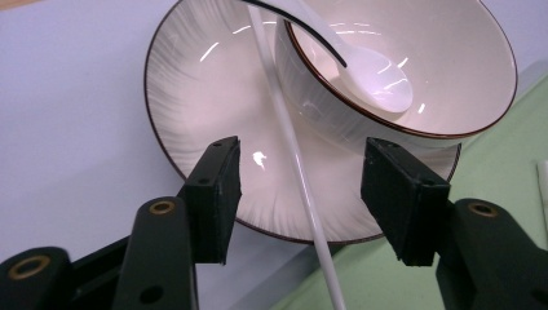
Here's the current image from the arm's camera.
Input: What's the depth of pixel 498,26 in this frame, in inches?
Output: I'd estimate 5.5 in.
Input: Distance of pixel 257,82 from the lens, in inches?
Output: It's 7.2 in away.
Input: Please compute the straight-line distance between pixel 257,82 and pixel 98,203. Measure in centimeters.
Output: Looks like 11.6 cm.
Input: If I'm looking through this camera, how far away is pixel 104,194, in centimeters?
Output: The depth is 14.8 cm.
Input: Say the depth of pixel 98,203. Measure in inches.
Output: Somewhere near 5.7 in.
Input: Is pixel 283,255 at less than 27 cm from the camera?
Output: yes
